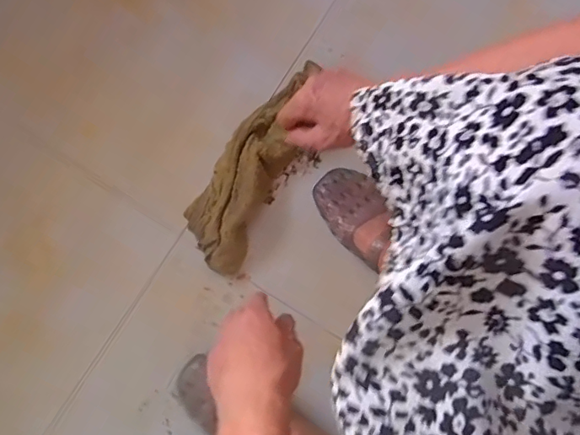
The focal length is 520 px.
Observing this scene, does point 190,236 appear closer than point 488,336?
No

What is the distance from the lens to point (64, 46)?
72.9cm

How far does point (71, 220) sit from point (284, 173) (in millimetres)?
280

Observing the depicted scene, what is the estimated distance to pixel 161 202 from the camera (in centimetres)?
69.2

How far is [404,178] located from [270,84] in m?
0.448

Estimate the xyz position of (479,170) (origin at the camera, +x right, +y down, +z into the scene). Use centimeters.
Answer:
(8.3, -2.0, 23.0)

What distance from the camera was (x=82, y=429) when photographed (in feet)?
1.994

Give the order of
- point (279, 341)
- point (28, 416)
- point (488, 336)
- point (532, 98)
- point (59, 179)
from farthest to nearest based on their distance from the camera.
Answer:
point (59, 179) > point (28, 416) > point (279, 341) > point (488, 336) > point (532, 98)

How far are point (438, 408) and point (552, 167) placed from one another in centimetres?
11.7

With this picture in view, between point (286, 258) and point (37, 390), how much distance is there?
0.330 metres

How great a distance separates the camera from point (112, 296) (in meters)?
0.670

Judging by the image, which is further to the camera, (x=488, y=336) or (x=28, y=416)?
(x=28, y=416)

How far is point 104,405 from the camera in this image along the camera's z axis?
621 millimetres

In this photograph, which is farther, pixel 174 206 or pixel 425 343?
pixel 174 206

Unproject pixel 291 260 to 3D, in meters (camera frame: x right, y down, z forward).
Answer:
(0.002, 0.055, 0.681)

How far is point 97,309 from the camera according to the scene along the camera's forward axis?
0.659m

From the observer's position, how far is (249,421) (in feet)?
1.155

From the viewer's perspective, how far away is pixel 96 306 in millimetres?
659

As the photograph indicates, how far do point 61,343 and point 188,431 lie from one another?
18.6cm

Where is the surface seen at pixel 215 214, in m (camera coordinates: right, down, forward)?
(-0.094, -0.004, 0.659)

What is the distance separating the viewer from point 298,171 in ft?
2.228

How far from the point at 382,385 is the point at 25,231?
548 mm

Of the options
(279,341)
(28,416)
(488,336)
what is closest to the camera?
(488,336)
